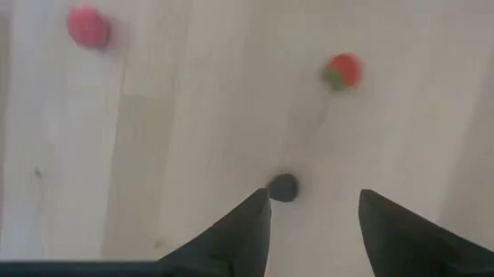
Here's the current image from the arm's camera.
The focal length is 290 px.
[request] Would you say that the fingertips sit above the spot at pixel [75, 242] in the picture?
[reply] yes
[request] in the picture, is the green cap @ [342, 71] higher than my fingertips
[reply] yes
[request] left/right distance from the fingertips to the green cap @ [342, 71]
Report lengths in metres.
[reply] 0.035 m to the right
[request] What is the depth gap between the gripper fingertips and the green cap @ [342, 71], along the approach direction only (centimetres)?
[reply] about 13.9 cm
